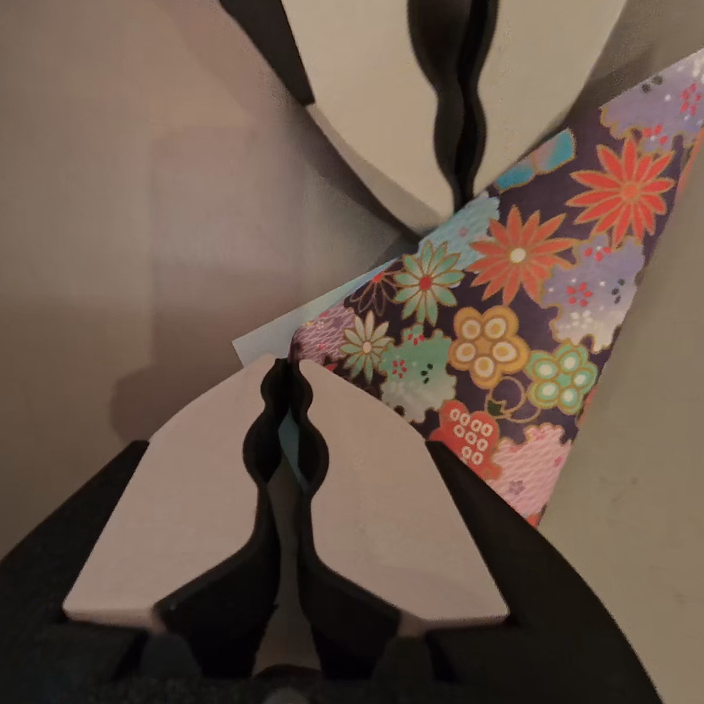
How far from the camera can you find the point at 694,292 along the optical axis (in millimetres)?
143

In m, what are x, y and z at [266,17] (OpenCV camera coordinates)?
(-0.017, -0.061, 0.091)

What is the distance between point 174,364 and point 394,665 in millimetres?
118

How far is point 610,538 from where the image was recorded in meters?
0.140

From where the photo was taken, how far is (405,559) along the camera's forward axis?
0.227 ft

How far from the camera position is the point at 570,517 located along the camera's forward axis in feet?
0.463

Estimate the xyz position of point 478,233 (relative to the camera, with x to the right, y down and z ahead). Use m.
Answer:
(0.028, -0.026, 0.115)

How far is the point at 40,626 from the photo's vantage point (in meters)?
0.052

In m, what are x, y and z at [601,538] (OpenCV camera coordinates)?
(0.072, 0.057, 0.140)

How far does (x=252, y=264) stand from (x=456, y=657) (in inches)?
4.77

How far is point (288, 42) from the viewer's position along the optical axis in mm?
94

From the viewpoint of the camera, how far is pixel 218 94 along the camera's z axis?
150 millimetres

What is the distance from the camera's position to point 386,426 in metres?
0.099

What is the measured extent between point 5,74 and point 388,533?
7.52 inches

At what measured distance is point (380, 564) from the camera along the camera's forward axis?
0.068 m
